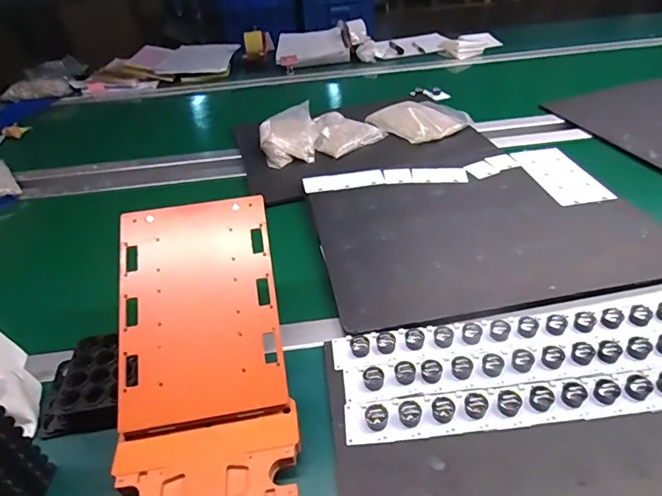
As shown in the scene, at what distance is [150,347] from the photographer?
0.451 meters

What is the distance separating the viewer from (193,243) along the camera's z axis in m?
0.496

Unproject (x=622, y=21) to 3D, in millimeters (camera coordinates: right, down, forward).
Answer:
(1109, -862, 1713)

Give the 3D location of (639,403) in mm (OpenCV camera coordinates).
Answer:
(309, 155, 451)

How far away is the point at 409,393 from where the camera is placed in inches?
18.83

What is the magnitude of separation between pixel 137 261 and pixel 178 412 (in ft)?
0.545

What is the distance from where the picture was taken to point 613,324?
0.524m

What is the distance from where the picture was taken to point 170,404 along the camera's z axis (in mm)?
430

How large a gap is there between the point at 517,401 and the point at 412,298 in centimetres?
18.0

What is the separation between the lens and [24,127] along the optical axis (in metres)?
1.144

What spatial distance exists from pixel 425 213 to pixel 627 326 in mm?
309

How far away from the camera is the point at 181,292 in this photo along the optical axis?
47.5 cm

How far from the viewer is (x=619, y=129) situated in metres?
0.893

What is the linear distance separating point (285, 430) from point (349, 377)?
101 mm

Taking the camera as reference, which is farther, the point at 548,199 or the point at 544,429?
the point at 548,199

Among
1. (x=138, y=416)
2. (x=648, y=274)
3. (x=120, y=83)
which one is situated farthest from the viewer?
(x=120, y=83)

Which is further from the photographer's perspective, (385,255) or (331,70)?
(331,70)

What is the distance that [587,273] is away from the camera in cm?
58.3

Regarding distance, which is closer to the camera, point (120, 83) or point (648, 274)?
point (648, 274)

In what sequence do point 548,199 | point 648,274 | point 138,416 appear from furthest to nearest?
point 548,199, point 648,274, point 138,416

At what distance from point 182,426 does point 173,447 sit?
2.0 cm

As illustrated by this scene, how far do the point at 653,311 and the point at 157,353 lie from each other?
0.563 metres

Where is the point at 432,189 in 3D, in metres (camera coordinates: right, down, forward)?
(0.173, -0.100, 0.767)
